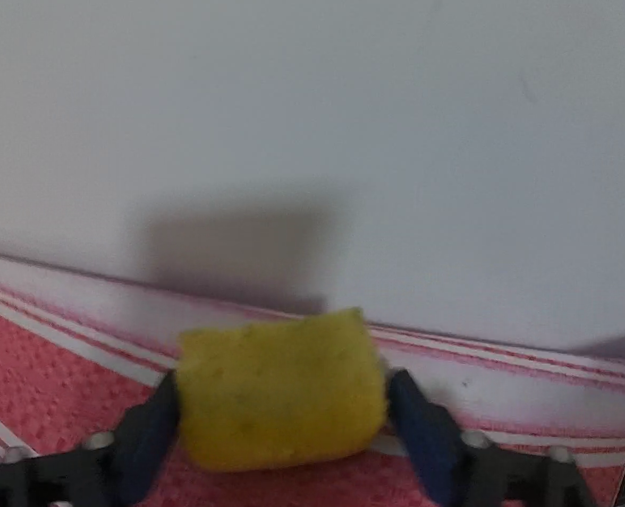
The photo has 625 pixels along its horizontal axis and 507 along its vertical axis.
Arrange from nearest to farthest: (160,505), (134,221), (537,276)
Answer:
(160,505)
(537,276)
(134,221)

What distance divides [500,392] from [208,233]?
0.148 meters

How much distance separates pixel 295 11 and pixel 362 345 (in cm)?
10.9

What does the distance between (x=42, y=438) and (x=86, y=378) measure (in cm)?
3.7

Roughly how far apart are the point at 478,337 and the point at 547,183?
3.41 inches

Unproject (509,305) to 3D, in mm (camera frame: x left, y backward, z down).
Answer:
(-93, -130, 22)

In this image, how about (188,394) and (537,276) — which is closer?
(188,394)

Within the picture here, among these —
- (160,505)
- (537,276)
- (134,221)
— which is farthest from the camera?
(134,221)

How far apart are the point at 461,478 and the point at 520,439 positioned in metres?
0.070

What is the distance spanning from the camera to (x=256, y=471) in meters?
0.092

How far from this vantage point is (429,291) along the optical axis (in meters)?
0.135

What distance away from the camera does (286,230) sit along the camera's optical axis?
0.130 m

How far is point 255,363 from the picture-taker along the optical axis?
10.1 cm

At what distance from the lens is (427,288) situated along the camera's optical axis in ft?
0.442

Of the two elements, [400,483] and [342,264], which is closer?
[400,483]

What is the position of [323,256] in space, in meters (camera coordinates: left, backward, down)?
(-0.005, -0.135, 0.001)

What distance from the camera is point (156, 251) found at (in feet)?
0.495

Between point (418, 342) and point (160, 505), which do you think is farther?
point (418, 342)

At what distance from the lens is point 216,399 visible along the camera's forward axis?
0.092m

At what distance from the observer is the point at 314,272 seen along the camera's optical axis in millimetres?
142

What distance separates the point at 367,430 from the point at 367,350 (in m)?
0.028

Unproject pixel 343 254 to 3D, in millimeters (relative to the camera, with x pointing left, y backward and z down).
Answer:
(-12, -133, 0)

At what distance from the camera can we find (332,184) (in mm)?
113
